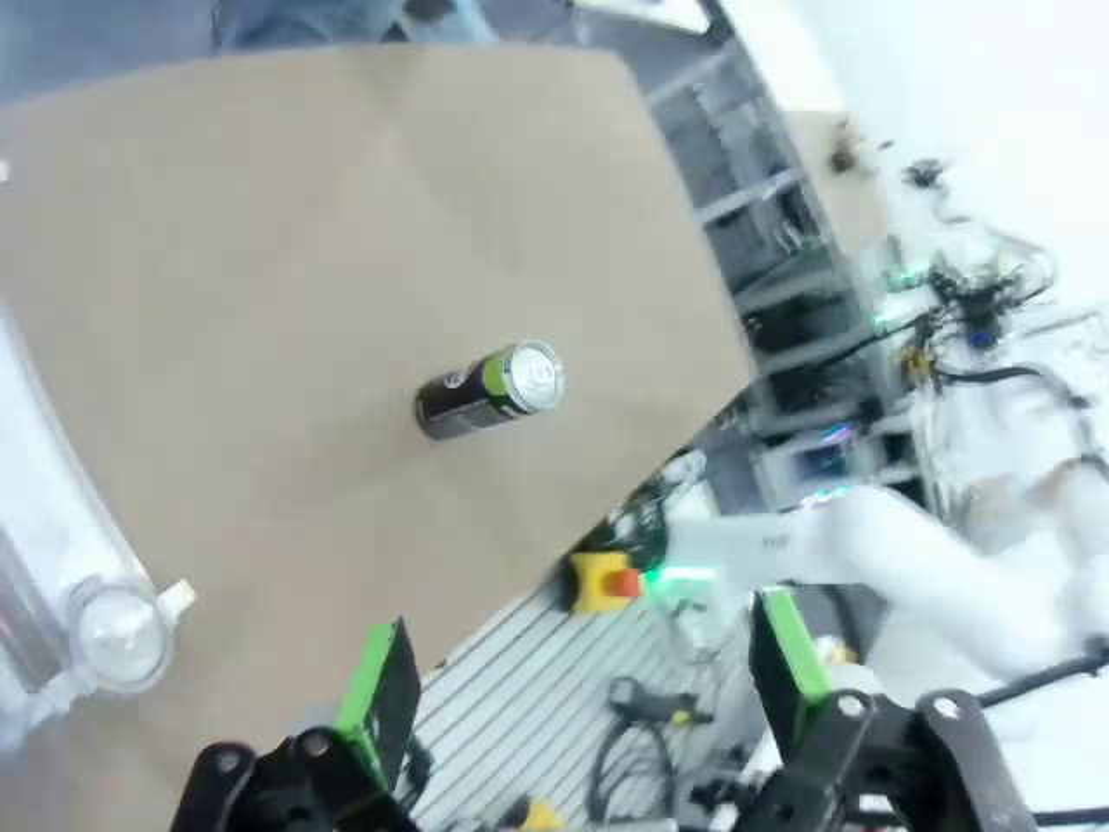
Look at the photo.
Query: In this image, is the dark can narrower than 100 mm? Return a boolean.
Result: True
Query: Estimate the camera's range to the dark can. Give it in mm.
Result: 466
